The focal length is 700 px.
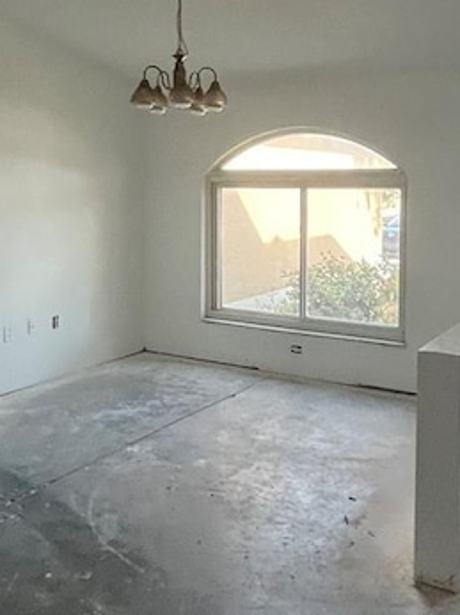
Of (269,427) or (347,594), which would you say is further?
(269,427)

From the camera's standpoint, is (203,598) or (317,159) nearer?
(203,598)

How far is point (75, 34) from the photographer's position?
5203mm

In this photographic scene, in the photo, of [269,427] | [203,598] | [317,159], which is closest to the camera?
[203,598]

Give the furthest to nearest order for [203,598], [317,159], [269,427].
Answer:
[317,159] → [269,427] → [203,598]

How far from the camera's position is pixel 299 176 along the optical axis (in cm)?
585

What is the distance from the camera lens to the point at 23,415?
4990 mm

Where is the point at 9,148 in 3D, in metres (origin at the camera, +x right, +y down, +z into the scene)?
(-1.66, -1.22, 5.20)

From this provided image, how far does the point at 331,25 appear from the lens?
14.6ft

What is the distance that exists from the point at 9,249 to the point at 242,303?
2123mm

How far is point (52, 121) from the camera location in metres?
5.52

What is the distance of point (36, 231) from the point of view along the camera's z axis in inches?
218

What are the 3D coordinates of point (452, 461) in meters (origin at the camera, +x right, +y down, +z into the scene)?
(0.87, 0.58, 2.83)

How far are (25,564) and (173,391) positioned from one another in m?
2.54

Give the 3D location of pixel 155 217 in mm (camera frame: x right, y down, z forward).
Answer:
(-707, -885, 6626)

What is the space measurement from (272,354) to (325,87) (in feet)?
7.50

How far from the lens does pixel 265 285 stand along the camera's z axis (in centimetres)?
626

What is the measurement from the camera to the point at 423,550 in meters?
2.93

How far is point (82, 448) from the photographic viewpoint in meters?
4.39

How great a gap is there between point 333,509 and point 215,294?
315cm

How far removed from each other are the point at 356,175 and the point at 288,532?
311cm

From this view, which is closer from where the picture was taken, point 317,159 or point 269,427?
point 269,427

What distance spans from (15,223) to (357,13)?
9.67 ft
